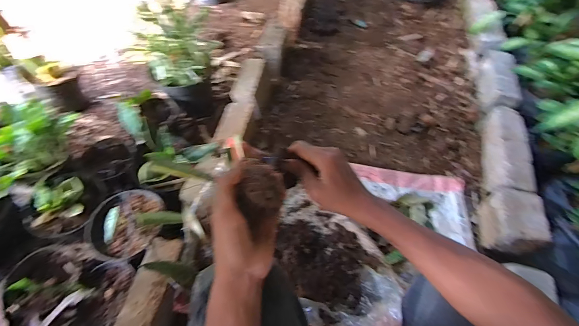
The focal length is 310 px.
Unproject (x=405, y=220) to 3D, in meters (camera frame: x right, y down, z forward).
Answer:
(0.146, 0.073, 0.383)

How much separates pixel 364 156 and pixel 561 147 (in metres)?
0.558

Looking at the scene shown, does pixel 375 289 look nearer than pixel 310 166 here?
No

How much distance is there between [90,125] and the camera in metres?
1.103

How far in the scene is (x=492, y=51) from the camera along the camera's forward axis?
45.74 inches

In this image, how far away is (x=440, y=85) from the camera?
1.240 metres

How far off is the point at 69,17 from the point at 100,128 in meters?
0.820

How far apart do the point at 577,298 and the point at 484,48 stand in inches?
36.23

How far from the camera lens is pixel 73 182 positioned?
32.42 inches

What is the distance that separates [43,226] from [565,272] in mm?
1288

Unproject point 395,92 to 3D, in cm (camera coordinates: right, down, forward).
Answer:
(43.2, -28.8, 124.6)

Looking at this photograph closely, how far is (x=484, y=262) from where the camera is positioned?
349 millimetres

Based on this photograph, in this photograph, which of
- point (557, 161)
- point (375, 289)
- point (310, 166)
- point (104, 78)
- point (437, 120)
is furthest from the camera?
point (104, 78)

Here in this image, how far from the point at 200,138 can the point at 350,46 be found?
82.0 centimetres

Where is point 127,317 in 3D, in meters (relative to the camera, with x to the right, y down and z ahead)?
(-0.336, 0.322, 0.639)

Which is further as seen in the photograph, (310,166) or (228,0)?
(228,0)

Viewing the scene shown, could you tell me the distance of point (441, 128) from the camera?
3.659ft

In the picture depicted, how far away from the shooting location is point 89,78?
1243 millimetres

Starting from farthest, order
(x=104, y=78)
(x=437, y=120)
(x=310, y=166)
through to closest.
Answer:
(x=104, y=78)
(x=437, y=120)
(x=310, y=166)

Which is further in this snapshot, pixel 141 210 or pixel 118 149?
pixel 118 149

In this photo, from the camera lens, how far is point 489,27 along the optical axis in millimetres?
1205

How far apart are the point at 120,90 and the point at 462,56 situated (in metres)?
1.403

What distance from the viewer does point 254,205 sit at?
328 mm
